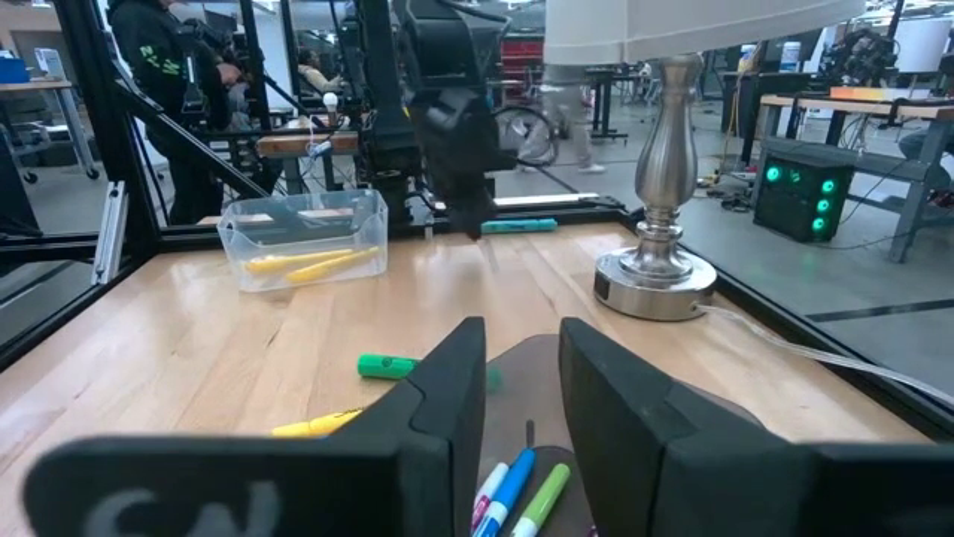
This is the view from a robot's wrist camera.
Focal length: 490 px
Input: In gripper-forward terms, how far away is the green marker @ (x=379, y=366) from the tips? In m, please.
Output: 0.263
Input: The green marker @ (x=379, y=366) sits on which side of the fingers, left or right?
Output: left
